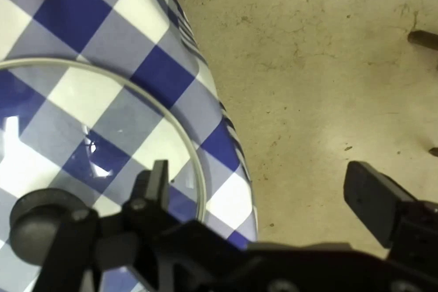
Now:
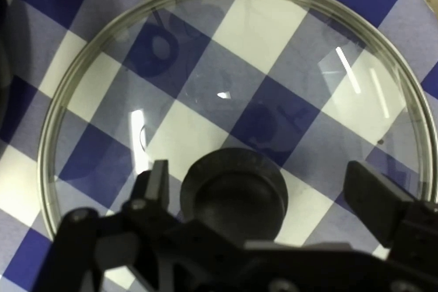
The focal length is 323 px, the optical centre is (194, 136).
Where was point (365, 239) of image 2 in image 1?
hidden
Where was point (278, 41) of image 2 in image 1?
[100, 105]
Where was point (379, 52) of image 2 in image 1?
[172, 122]
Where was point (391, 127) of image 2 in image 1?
[179, 172]
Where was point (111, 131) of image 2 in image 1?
out of view
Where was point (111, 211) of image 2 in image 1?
out of view
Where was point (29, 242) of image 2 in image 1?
out of view
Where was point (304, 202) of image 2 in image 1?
hidden
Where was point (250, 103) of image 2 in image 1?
[78, 148]
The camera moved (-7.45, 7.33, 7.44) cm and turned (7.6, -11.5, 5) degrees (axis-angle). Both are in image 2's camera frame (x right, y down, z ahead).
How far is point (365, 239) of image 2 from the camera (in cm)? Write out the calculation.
Match in image 1: hidden, so can't triangulate
Depth by eye ~ 21.4 cm
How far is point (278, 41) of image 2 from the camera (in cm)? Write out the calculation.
Match in image 1: (100, 105)
Lens distortion: small
Corrected for the turn = (100, 105) rotated by (-7.6, 11.5, -5) degrees = (167, 154)
Parallax in y = 154 - 41 = 113 px
Pixels from centre = 154 - 136 = 18 px
Depth = (focal length * move down - pixels from centre * move ahead) / parallax = (323 * 7.33 - 18 * 7.44) / 113 = (2367.59 - 133.92) / 113 = 2233.67 / 113 = 19.8 cm
